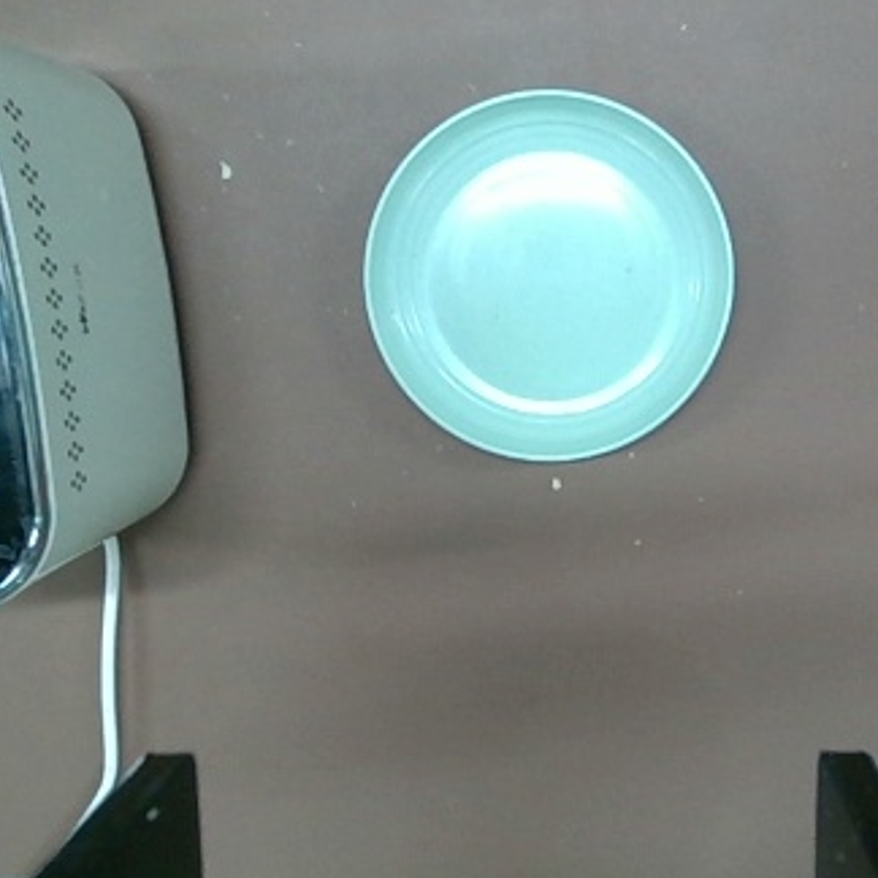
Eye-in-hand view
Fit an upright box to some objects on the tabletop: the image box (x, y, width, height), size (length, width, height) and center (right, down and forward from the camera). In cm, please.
1. mint green plate: [366, 89, 368, 372], [19.5, 19.3, 1.9], [6.0, -8.8, 57.2] cm

